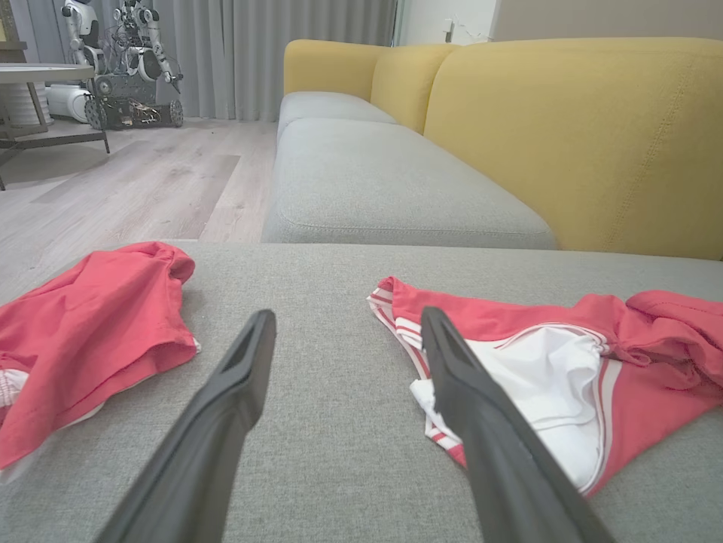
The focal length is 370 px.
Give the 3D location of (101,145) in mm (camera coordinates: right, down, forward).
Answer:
(-1645, -801, 2255)

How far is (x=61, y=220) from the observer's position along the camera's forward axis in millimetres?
1286

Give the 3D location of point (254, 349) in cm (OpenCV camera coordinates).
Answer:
(-2.5, 1.9, 8.6)

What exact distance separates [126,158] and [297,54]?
137.4cm

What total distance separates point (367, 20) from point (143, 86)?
1.96 meters

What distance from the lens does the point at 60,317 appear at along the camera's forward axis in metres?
0.27

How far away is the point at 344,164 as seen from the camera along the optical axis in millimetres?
857

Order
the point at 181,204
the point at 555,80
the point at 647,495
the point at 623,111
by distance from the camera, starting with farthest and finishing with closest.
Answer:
1. the point at 181,204
2. the point at 555,80
3. the point at 623,111
4. the point at 647,495

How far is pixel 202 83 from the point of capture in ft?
10.75

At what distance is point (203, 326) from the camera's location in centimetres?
30.3

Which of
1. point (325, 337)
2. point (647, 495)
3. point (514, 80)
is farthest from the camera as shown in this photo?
point (514, 80)

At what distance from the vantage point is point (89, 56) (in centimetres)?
274.0

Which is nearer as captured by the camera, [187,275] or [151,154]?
[187,275]

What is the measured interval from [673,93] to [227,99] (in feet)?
11.59

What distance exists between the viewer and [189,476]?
5.8cm

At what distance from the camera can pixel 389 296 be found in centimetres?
32.8

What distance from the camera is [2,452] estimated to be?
6.34 inches

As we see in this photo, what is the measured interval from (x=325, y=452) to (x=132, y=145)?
106.24 inches

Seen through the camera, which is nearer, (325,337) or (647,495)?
(647,495)

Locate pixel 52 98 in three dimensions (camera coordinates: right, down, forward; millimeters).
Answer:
(-2382, -1341, 2705)

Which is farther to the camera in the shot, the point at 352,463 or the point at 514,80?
the point at 514,80

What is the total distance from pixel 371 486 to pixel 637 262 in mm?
519

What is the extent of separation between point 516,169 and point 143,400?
3.071 feet
